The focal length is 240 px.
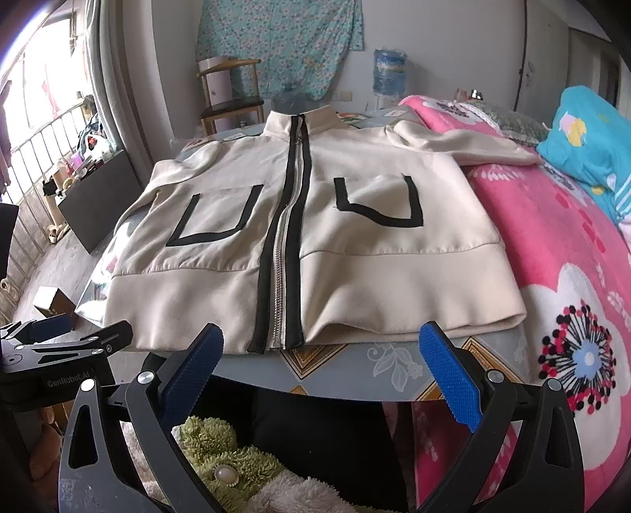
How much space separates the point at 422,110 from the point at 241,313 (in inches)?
28.64

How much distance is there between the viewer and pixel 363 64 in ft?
4.70

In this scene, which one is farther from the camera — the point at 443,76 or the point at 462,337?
the point at 443,76

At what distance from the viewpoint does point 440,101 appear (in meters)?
0.67

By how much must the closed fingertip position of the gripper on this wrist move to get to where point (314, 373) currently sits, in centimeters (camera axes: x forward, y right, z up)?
(3.2, -0.6, -4.8)

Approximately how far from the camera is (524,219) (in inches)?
9.68

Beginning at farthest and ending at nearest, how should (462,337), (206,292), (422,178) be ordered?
(422,178), (206,292), (462,337)

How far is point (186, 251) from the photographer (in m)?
0.24

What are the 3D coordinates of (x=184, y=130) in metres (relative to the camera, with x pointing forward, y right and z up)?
(1.393, -1.018, 0.943)

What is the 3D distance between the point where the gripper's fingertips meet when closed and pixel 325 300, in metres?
0.06

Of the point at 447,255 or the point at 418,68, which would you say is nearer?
the point at 447,255

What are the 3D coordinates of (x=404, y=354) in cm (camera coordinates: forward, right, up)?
(16.8, 6.4, -7.5)

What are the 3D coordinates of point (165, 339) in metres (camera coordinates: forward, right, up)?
(0.171, -0.139, -0.072)

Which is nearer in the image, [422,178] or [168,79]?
[422,178]

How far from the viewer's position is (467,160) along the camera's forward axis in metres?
0.34

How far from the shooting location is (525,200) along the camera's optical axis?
0.883 feet

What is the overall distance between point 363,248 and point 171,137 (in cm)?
176.7

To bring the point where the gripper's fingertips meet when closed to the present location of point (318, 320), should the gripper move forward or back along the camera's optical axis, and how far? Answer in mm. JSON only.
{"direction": "forward", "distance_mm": 48}

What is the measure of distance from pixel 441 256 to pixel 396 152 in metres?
0.24

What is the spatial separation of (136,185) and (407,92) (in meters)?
2.19

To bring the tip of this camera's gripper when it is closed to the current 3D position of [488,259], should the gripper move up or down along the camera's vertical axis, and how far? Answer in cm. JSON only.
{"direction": "up", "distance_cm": 3.5}

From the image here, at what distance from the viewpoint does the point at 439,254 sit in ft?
0.73

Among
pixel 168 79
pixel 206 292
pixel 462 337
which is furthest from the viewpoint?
pixel 168 79

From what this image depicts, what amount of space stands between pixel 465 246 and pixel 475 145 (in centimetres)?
33.1

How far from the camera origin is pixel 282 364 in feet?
0.55

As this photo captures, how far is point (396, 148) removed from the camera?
38.9 cm

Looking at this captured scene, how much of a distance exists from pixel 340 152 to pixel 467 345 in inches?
13.56
